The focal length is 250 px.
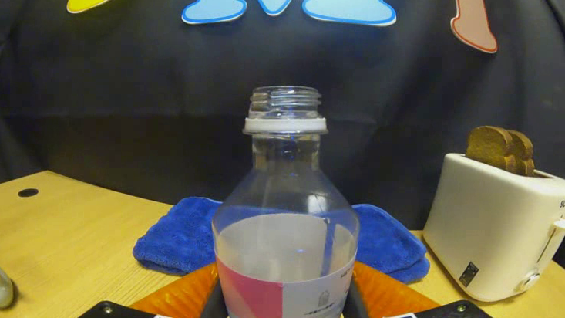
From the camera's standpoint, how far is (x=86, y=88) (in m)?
0.37

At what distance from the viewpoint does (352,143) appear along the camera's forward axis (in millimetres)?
368

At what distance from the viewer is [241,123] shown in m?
0.37

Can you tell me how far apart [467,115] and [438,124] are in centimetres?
7.6

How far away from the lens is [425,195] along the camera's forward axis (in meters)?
0.38

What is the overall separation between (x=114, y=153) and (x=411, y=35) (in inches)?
23.79

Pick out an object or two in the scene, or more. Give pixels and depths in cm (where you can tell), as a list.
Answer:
- table [81,235]
- water bottle [285,242]
- blue cloth [173,238]: 26.0 cm
- white toaster [501,227]

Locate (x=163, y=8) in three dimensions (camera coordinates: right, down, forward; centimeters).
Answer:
(-21.8, -31.1, 32.6)

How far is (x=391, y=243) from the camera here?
0.26 m

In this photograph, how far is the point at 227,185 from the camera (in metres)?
0.40

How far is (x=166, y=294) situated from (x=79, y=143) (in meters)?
0.53

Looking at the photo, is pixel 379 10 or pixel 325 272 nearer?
pixel 325 272

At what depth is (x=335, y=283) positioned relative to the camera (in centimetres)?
8.0

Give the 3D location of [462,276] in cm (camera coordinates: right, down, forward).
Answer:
(20.7, 15.5, 19.3)

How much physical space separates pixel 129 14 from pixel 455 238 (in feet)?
2.25

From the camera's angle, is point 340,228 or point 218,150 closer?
point 340,228

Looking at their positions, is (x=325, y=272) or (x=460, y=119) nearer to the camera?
(x=325, y=272)

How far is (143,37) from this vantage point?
34.0 centimetres
